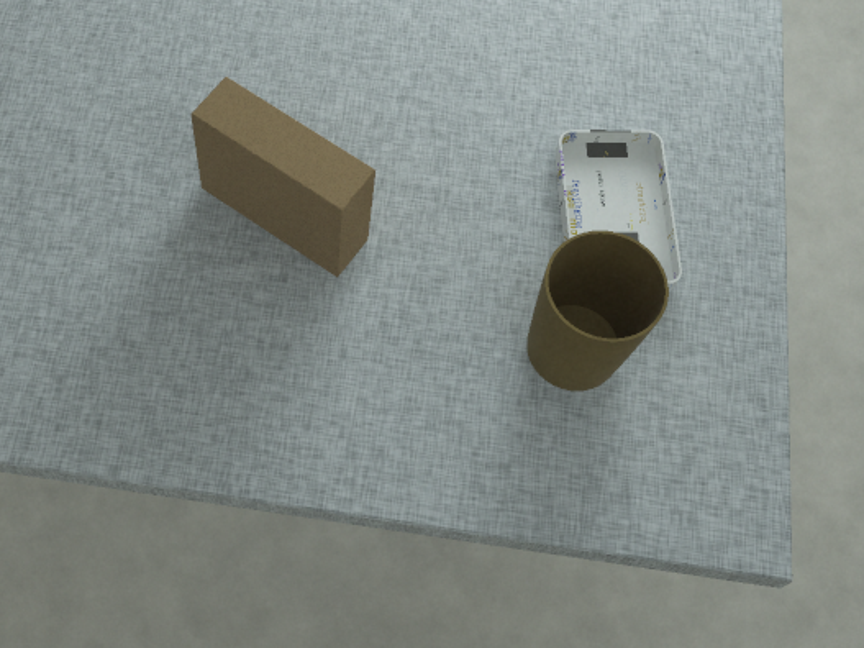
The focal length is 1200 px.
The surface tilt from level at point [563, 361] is 86 deg.
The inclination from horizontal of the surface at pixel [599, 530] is 0 deg.
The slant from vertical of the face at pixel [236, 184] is 0 deg.
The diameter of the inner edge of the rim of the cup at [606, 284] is 9.1 cm.
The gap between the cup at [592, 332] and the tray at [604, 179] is 1.3 cm.
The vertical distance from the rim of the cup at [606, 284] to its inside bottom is 12.1 cm.
